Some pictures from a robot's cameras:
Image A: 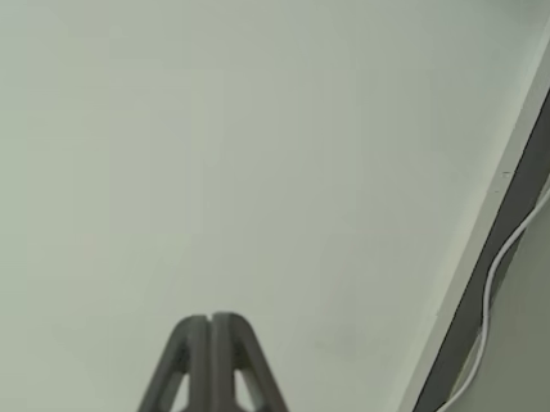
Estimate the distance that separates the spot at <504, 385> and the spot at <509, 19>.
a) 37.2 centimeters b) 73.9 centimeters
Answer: a
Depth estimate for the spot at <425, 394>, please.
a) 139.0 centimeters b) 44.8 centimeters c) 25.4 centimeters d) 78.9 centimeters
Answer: d
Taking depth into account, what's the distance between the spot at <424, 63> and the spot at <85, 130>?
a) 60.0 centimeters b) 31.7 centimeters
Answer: b
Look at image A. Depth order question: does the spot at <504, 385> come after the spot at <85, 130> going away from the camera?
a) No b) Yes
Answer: b
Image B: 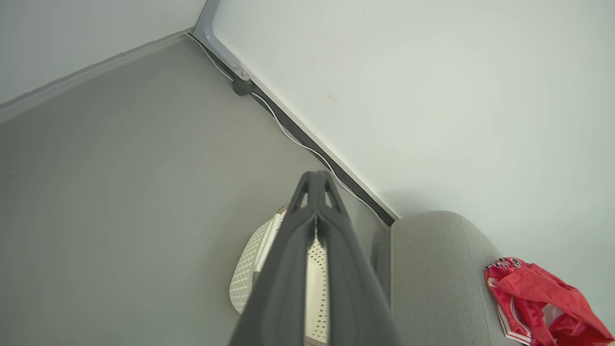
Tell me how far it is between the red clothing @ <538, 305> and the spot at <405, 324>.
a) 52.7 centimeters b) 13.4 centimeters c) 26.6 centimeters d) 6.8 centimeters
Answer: c
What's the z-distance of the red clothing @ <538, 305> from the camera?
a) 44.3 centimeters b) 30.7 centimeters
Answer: a
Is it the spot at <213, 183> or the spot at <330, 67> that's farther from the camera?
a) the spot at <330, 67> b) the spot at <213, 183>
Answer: a
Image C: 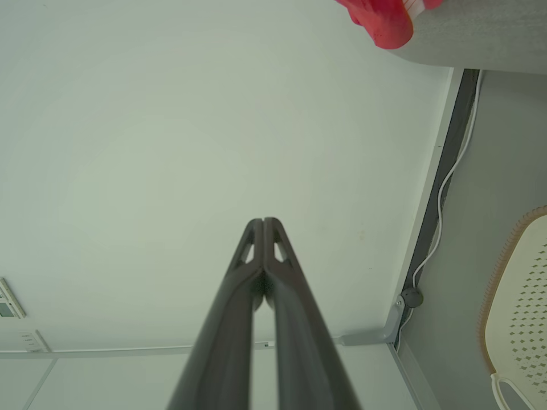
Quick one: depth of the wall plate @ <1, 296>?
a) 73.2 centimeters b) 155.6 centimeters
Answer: a
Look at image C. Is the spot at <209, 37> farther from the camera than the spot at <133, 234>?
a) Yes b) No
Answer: b
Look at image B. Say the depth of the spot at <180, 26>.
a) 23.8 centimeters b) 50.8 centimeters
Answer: b
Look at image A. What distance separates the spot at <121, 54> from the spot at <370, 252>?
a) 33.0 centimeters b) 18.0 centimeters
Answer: a
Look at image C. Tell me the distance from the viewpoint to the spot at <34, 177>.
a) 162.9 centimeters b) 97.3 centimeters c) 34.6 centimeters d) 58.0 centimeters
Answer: d
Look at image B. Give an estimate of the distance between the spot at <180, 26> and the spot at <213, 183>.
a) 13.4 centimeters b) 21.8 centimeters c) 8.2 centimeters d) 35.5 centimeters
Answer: d
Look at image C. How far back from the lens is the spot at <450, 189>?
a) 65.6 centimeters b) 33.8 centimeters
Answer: a
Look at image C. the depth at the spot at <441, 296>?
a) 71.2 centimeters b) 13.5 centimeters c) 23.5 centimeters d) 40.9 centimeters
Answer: a
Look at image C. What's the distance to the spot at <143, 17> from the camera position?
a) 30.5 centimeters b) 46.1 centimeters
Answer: b
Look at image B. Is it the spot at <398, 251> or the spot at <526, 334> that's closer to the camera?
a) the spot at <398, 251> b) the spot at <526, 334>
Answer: b
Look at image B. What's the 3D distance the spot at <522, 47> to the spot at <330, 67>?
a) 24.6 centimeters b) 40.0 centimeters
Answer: b
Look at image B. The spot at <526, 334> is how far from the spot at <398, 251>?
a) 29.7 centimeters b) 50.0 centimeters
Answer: a
